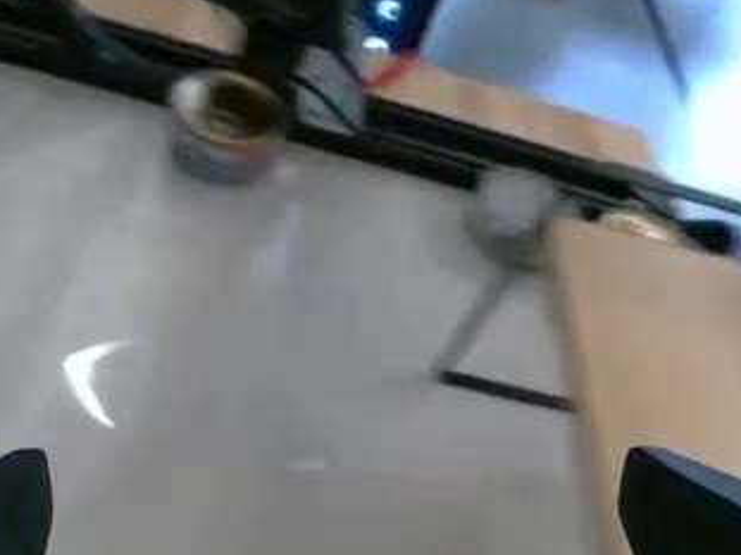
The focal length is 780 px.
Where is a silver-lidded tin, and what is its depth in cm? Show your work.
Pixel: (229, 120)
Edge pixels: (172, 126), (287, 126)
Apparent size = 287 - 172 = 115 px
Actual size: about 8.8 cm
Depth = focal length * actual size / apparent size = 780 * 8.8 / 115 = 59.7 cm
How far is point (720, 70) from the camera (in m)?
2.82
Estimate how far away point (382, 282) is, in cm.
56.1
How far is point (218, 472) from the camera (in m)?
0.43
